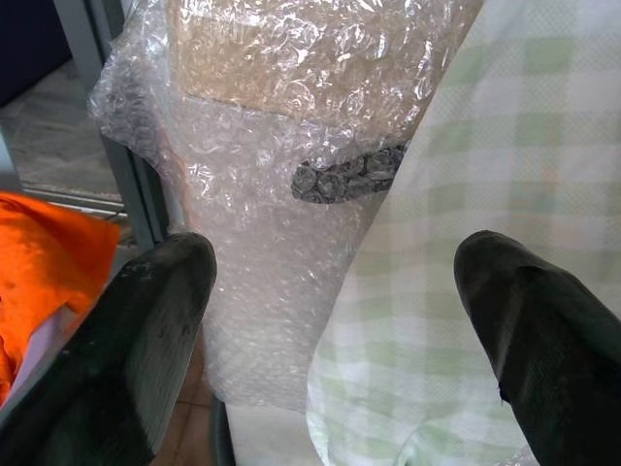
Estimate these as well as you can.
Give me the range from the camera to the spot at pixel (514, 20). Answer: 113 millimetres
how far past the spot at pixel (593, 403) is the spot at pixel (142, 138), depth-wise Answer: 144 millimetres
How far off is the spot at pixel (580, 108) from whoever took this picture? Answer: 117 millimetres
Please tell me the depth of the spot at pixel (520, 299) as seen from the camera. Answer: 73 millimetres
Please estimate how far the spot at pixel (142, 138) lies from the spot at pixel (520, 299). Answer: 190 millimetres
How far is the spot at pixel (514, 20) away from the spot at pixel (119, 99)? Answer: 164 millimetres
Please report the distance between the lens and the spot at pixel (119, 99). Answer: 183 millimetres
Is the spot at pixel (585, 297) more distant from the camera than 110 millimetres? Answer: No
